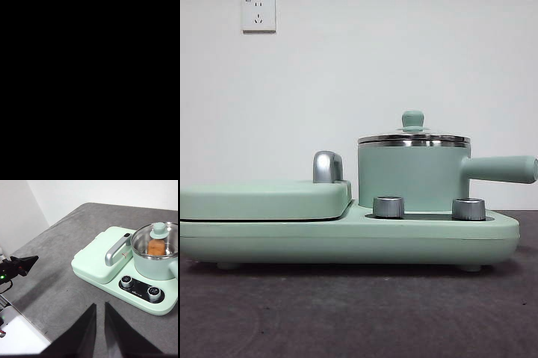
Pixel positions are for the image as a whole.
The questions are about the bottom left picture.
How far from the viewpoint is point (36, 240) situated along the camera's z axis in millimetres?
958

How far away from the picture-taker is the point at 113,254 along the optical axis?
50.3 centimetres

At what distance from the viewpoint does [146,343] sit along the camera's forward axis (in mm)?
71

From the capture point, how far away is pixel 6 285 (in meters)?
0.73

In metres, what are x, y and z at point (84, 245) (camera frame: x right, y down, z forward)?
(-0.020, -0.113, 0.790)

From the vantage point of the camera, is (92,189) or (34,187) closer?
(92,189)

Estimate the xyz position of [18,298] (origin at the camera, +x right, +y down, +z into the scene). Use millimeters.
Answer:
(-268, 111, 659)

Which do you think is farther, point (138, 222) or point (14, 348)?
point (138, 222)

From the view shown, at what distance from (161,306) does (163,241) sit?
174mm

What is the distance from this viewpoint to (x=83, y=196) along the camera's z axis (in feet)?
3.76

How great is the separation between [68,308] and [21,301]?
0.672 feet

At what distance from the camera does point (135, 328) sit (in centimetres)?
44.0

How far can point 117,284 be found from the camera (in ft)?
1.62

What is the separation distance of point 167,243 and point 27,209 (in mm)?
1401

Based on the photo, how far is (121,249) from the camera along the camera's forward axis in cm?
53.2

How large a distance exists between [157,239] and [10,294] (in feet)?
1.91

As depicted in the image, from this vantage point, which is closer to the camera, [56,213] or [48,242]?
[48,242]

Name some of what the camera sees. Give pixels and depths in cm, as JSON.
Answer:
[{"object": "mint-green cylindrical steamer pot", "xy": [161, 263], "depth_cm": 41.2}, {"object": "orange-brown oblong potato", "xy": [156, 247], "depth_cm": 43.8}]
